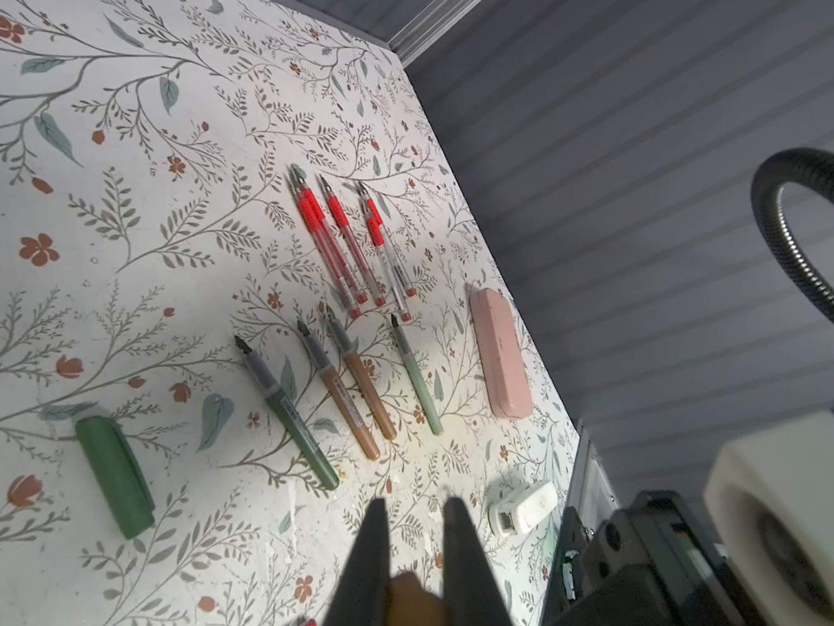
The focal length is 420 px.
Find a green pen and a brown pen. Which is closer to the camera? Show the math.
Green pen: pixel (398, 333), depth ≈ 42.9 cm
Brown pen: pixel (352, 360), depth ≈ 36.2 cm
Compare the depths: 36.2 < 42.9
Closer to the camera: brown pen
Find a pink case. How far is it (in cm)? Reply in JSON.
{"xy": [511, 404], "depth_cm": 52.4}
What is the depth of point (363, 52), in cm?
62.7
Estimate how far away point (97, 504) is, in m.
0.201
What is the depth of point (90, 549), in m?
0.193
